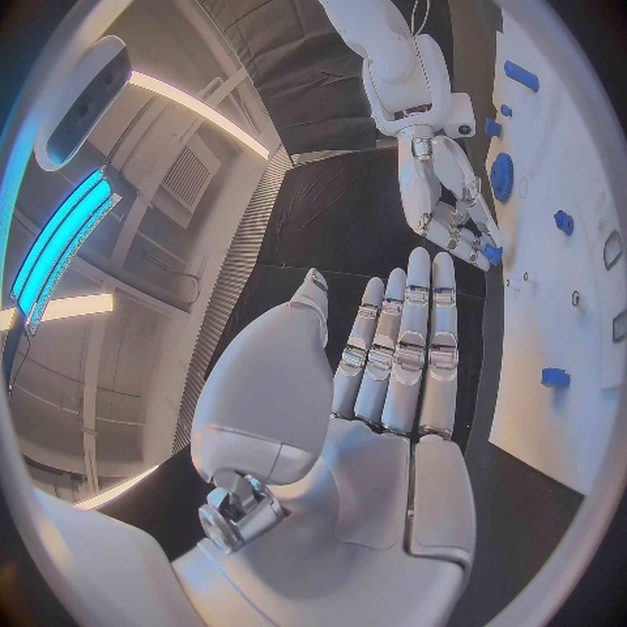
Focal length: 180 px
Question: Say the depth of the surface at <229, 152>. Reply in plain English.
Answer: The distance between the camera and the surface at <229, 152> comes out to 195 centimetres.

Question: how far away is the surface at <362, 207> from the surface at <200, 179>
Reply in plain English.
Answer: The segment joining the surface at <200, 179> and the surface at <362, 207> has a length of 214 centimetres.

Question: Please identify which of the surface at <376, 250> and the surface at <173, 307> is nearest the camera. Reply in plain English.
Answer: Weighing the surface at <376, 250> against the surface at <173, 307> for camera distance, the nearer is the surface at <376, 250>.

Question: I need the actual distance from the surface at <229, 152> to the surface at <376, 250>, not the on-screen one. Reply in plain English.
Answer: The direct distance between the surface at <229, 152> and the surface at <376, 250> works out to 253 centimetres.

Question: distance camera the surface at <241, 288>
Reply in plain English.
Answer: The range from the camera to the surface at <241, 288> is 131 centimetres.

Question: I want to know how far the surface at <362, 207> is from the camera. Reply in plain English.
Answer: From the lens, the surface at <362, 207> is about 87 centimetres away.

Question: Taking depth into account, what's the distance between the surface at <241, 288> and the surface at <173, 307>? Reply in plain English.
Answer: The 3D distance between the surface at <241, 288> and the surface at <173, 307> comes to 96 centimetres.

